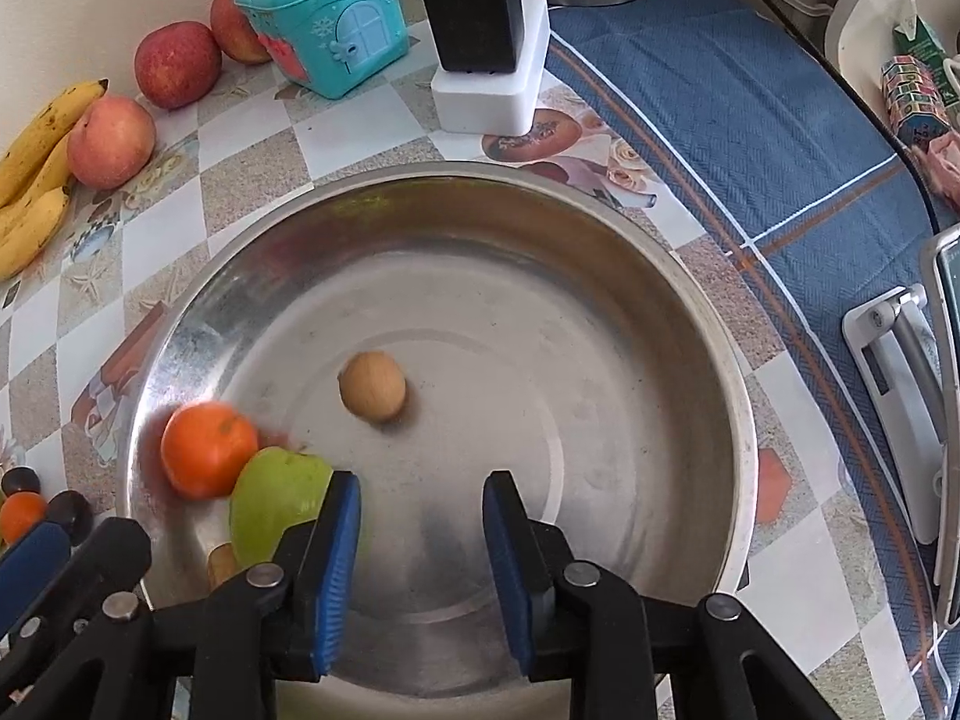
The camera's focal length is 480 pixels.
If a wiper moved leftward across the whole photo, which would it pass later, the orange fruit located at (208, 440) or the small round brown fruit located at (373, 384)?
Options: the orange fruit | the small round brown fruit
the orange fruit
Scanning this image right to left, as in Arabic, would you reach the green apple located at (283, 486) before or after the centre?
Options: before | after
after
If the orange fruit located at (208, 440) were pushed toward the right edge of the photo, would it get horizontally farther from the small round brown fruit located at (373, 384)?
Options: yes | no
no
